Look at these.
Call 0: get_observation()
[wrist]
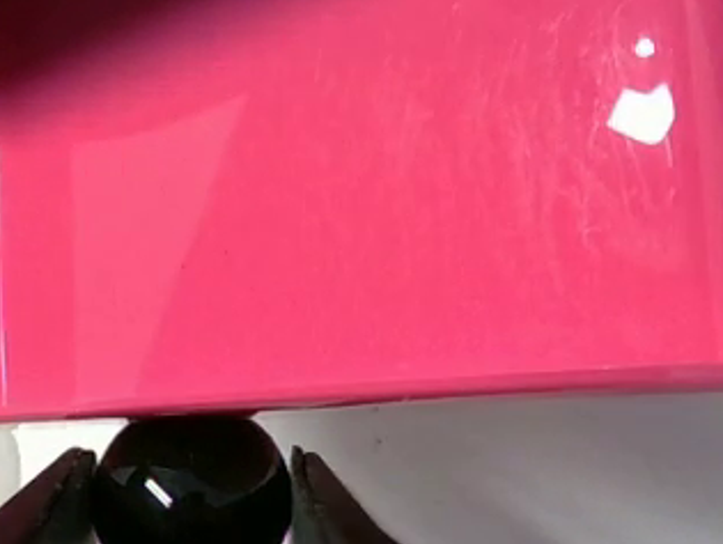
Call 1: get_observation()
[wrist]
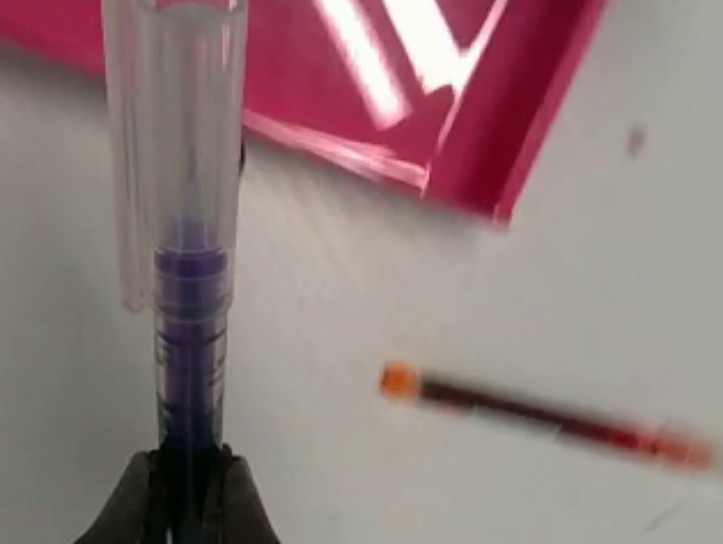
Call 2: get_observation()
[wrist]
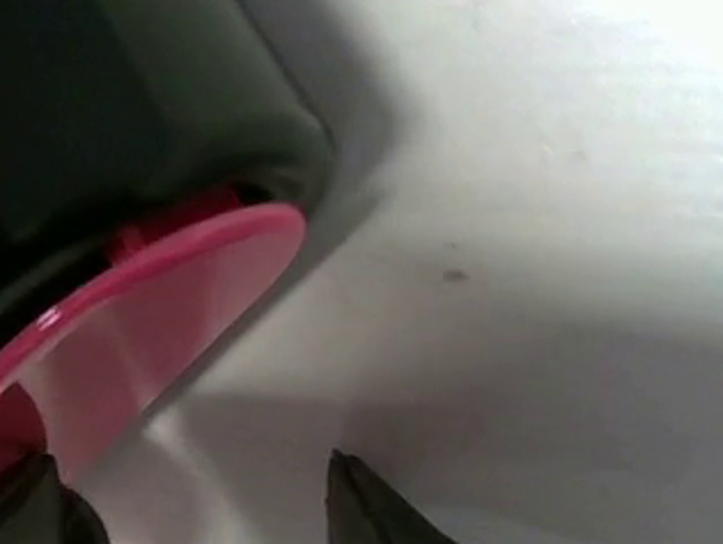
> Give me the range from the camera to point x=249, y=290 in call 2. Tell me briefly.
Looks like 4.9 in.
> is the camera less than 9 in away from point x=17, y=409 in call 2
yes
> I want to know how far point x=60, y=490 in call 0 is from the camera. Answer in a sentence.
It's 4.5 in away.
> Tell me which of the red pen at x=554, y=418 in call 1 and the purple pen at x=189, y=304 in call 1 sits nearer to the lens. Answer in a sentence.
It looks like the purple pen is nearer.
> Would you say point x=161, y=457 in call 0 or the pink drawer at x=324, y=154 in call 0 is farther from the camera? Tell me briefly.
The pink drawer at x=324, y=154 in call 0, I'd say.
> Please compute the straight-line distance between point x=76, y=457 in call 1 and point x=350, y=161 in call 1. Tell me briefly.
Estimated: 4.9 in.
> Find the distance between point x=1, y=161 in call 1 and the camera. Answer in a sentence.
It's 10.1 in away.
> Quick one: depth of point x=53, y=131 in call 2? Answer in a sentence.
The depth is 3.3 in.
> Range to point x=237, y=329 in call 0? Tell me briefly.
Roughly 6.3 in from the viewpoint.
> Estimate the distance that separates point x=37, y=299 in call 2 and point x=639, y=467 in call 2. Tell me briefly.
About 3.0 in.
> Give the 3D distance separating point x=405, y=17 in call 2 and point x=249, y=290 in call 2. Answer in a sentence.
It's about 1.6 in.
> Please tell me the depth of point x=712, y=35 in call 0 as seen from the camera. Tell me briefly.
Maybe 4.9 in.
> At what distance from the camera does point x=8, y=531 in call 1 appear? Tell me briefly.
10.7 in from the camera.
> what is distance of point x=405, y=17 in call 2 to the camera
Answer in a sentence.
I'd estimate 4.8 in.
